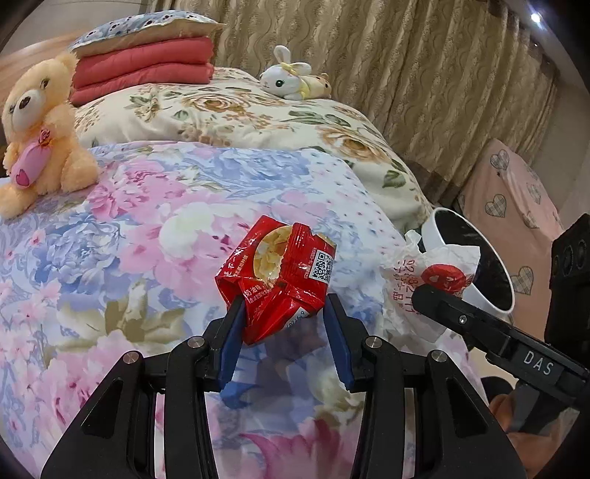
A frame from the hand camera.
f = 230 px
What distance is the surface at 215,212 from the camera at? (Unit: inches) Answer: 9.2in
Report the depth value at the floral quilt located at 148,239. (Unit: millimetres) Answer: 188mm
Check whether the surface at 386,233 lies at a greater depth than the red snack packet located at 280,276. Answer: yes
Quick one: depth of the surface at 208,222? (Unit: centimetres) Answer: 22.0cm
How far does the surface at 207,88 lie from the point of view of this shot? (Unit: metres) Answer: 0.530m
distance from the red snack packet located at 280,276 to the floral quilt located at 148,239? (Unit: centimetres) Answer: 14.6cm
